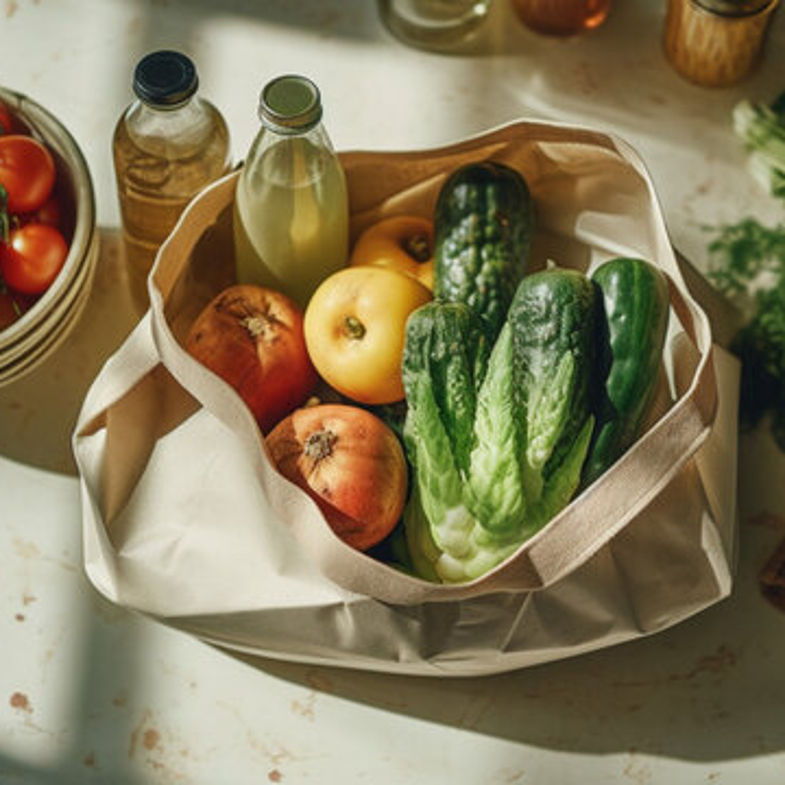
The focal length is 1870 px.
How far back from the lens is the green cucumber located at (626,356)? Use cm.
103.5
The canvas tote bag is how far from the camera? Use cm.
99.0
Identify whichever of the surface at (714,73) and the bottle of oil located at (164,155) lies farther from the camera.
surface at (714,73)
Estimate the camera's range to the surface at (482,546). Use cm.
100.7
